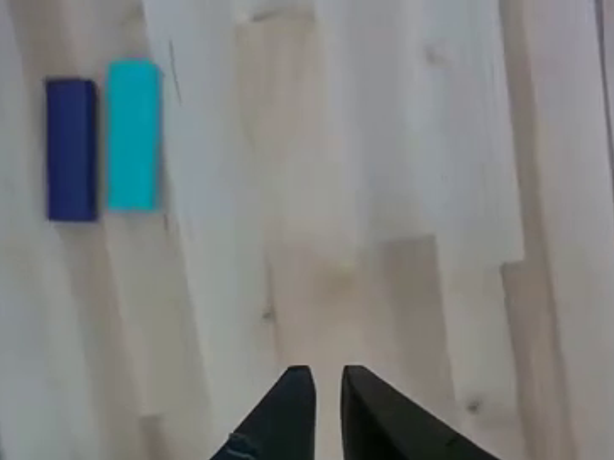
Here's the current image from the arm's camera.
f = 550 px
Operator: Quick check: width of the purple block?
Robot: Looks like 25 mm.
Operator: How long is the purple block, as best you can tell?
Robot: Estimated 74 mm.
Operator: Estimate the camera's range to the purple block.
Robot: It's 286 mm away.
